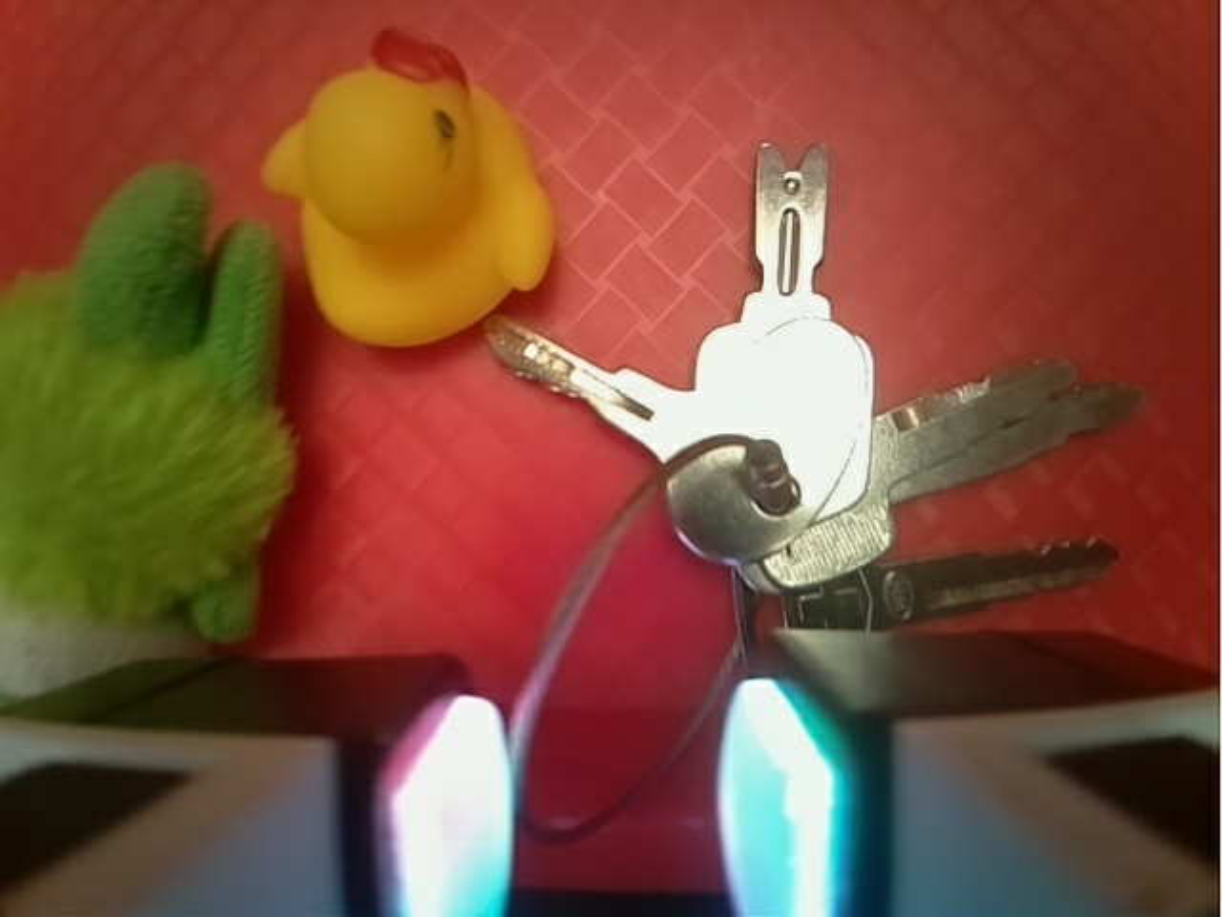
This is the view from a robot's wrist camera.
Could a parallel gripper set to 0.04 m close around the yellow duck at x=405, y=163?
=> Yes.
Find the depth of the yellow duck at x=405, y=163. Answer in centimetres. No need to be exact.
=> 6 cm from the camera.
